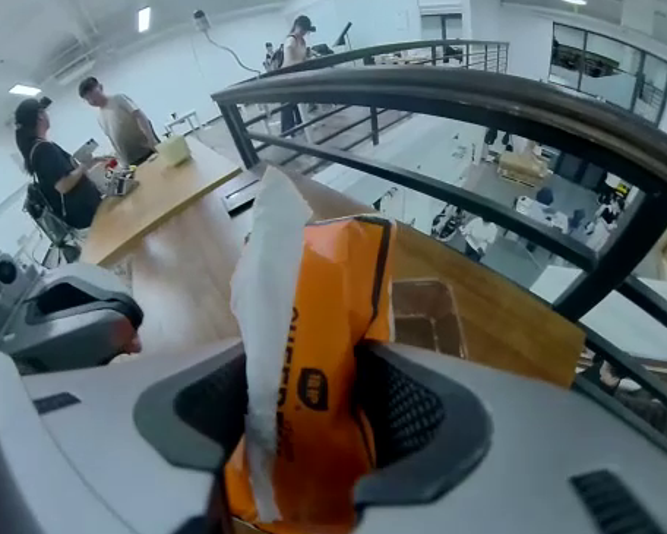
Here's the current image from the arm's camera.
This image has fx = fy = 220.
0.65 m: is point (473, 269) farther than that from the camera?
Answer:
no
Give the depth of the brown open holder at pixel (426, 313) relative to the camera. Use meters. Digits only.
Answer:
0.327
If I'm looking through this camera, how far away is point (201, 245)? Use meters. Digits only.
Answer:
0.545
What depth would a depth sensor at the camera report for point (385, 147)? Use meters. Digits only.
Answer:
2.025
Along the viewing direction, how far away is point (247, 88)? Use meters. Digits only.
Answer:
0.626
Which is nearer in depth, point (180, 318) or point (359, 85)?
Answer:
point (359, 85)
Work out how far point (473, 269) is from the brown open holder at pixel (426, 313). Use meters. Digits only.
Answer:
0.134
